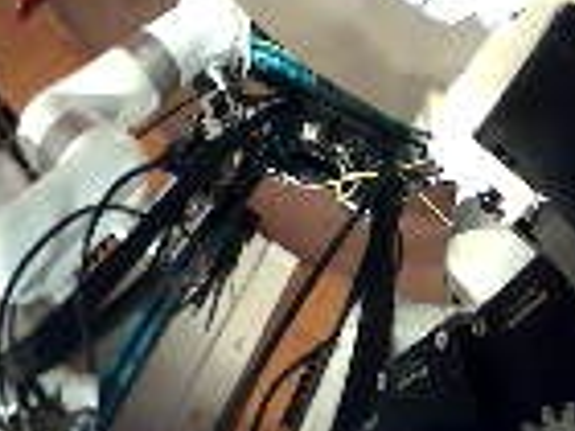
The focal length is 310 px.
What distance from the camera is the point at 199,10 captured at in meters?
0.364

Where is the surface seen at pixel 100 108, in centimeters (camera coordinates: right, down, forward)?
(-20.8, -9.7, 31.4)

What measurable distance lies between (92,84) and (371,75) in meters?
0.302

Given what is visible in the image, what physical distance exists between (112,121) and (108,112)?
0.012 m

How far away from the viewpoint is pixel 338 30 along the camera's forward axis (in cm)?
25.4

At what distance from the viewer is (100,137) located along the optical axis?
0.273m

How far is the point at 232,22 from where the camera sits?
386 millimetres

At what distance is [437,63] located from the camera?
0.233m

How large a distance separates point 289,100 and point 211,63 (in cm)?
13.6

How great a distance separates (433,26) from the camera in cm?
20.4

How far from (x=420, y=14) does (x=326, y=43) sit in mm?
102

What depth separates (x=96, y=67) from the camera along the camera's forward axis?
31.1 cm

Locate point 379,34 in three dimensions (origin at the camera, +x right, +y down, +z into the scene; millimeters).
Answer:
(78, -157, 236)

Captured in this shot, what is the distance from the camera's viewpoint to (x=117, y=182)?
0.175m

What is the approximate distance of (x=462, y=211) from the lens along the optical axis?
294 millimetres

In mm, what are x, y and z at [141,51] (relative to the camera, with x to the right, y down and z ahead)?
(-181, -174, 328)
